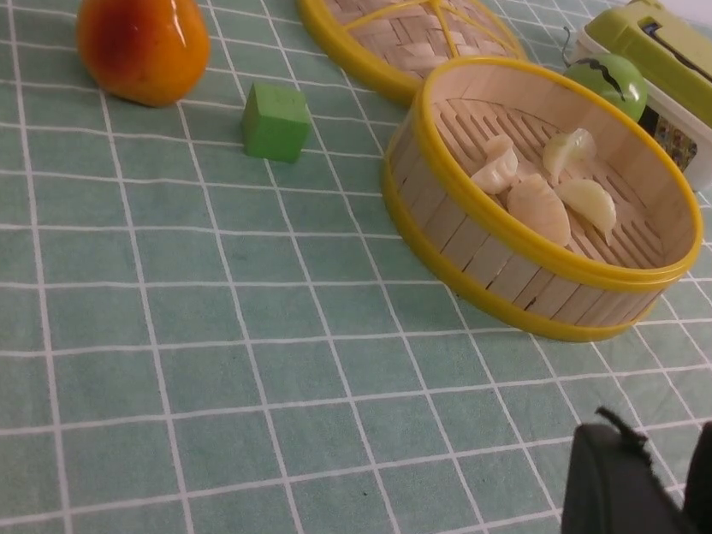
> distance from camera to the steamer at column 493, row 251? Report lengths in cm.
The steamer at column 493, row 251 sits about 47.1 centimeters away.
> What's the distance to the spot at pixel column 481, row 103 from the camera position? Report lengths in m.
It's about 0.621 meters away.
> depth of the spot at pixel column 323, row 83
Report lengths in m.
The camera is 0.624 meters from the spot at pixel column 323, row 83.
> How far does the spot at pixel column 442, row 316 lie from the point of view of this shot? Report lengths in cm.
49.4 centimeters or so.
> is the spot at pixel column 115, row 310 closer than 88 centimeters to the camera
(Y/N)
Y
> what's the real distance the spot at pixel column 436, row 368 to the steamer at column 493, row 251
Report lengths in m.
The distance is about 0.079 meters.
